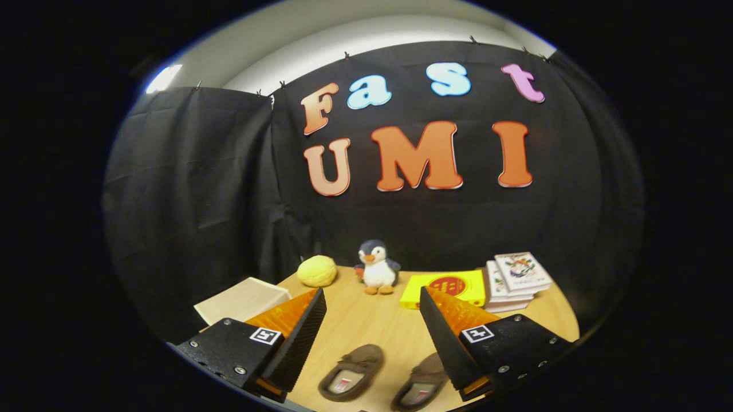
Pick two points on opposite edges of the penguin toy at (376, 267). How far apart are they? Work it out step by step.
True size ≈ 12.6 cm
Edges: (362, 274), (393, 260)
Size in the image = √((393 - 362)² + (274 - 260)²) = 34 px
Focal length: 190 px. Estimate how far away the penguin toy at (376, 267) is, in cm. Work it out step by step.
Depth = focal length × true size / size in the image = 190 × 12.6 / 34 = 70.4 cm
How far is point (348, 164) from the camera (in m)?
0.957
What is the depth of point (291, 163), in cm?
116.3
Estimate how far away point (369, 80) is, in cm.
75.6
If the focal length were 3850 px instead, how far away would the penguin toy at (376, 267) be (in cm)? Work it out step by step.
Depth = focal length × true size / size in the image = 3850 × 12.6 / 34 = 1426.8 cm
